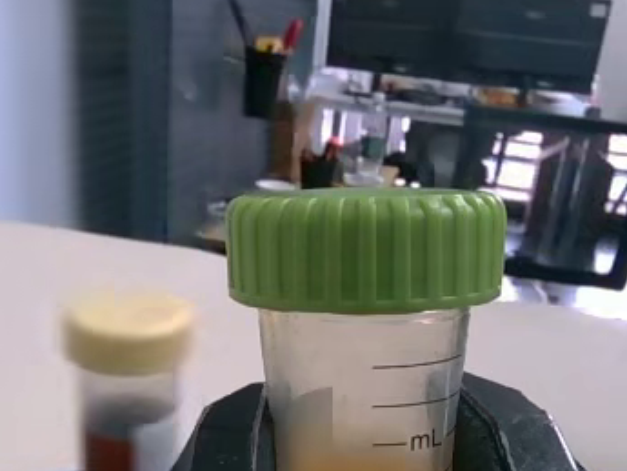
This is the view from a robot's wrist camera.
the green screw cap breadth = 1.3 cm
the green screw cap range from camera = 7.2 cm
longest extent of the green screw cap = 3.1 cm
